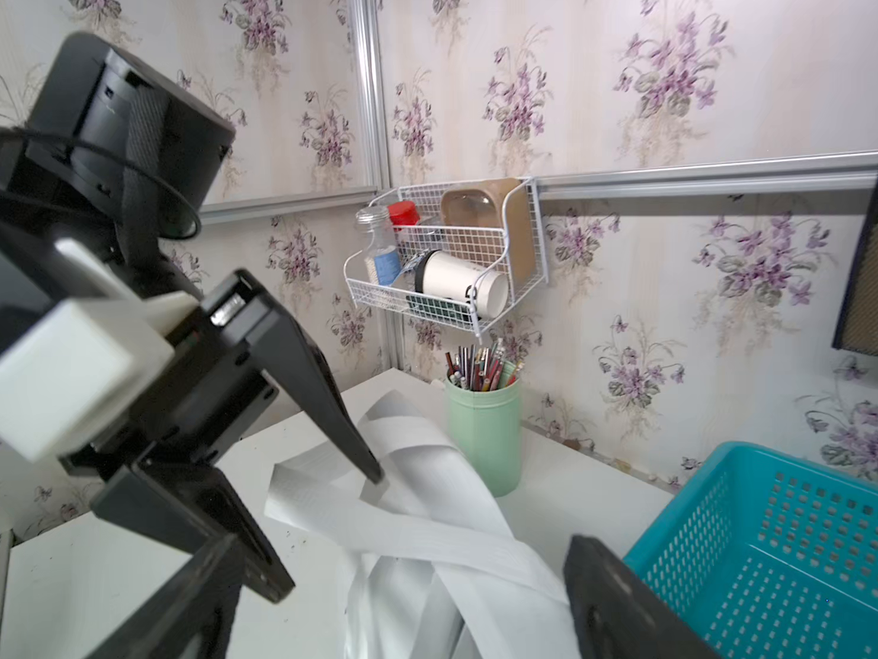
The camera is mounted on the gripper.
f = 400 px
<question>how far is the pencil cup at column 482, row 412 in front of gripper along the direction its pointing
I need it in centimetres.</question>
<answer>roughly 35.8 centimetres</answer>
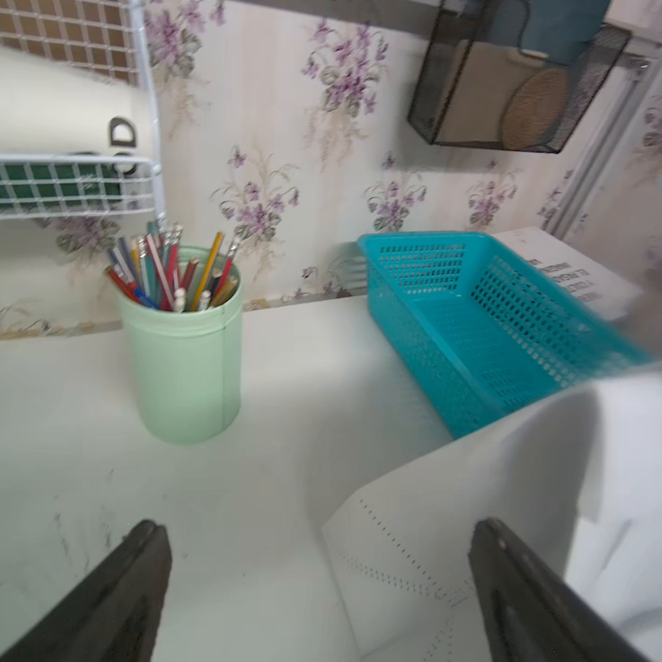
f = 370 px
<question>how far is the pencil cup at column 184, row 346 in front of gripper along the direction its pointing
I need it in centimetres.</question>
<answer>roughly 19.7 centimetres</answer>
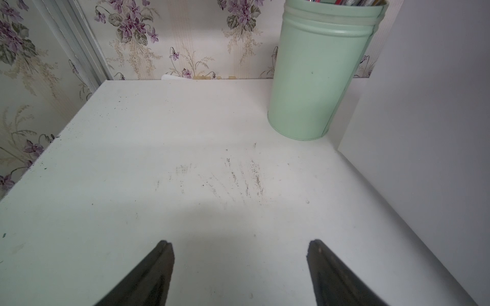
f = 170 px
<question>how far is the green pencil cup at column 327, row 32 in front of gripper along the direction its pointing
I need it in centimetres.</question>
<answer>roughly 13.7 centimetres</answer>
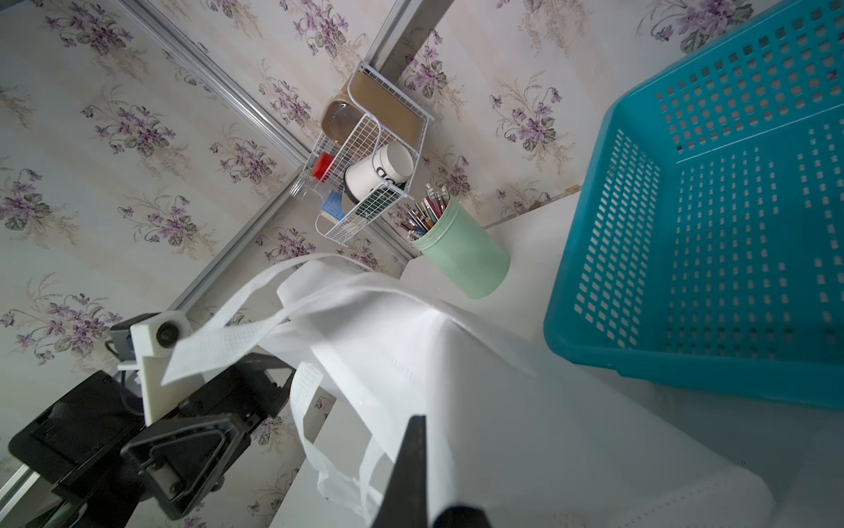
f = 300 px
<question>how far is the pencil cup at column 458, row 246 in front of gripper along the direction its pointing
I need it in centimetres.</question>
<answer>roughly 37.6 centimetres</answer>
